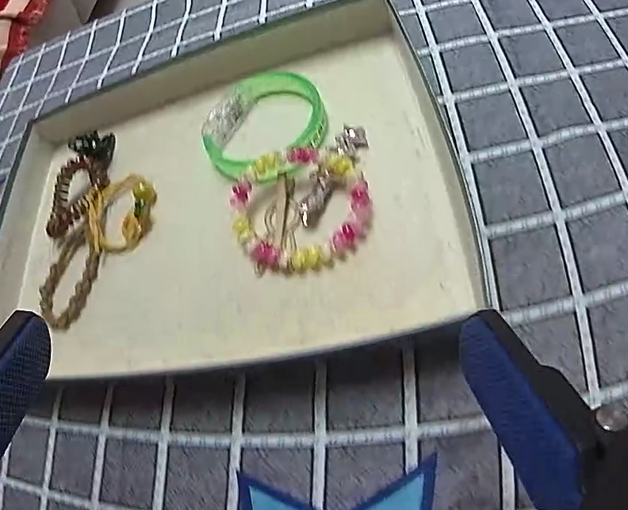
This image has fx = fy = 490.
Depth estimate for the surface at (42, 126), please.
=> ~13.1 inches
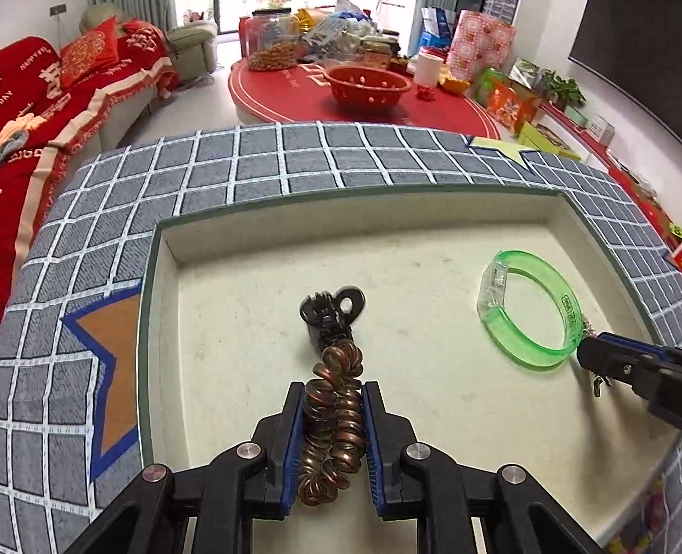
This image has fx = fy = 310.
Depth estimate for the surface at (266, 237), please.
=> ~6.6 inches
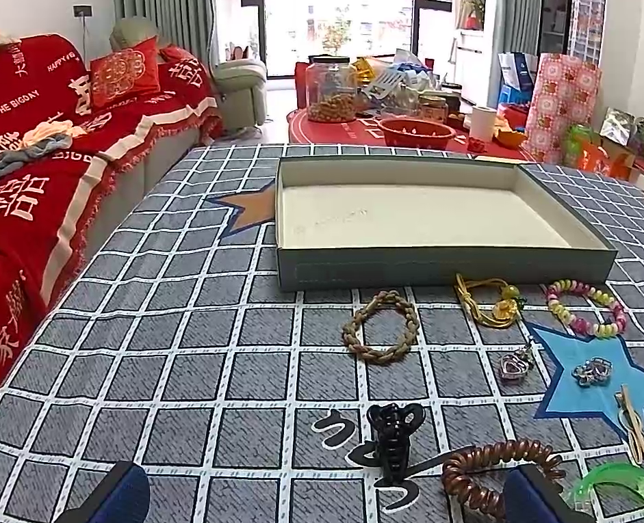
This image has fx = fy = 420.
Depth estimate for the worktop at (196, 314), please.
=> ~11.2 inches
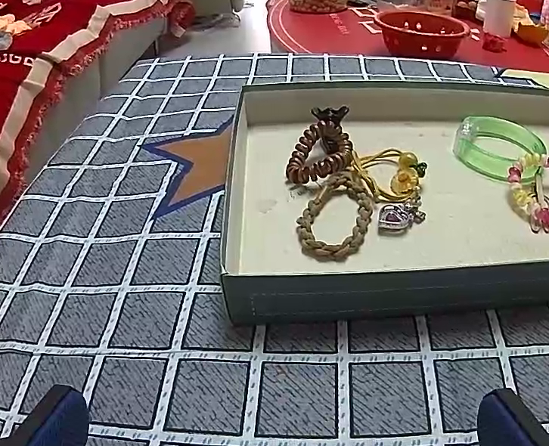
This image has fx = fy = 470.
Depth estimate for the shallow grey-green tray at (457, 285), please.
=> ~8.0 inches
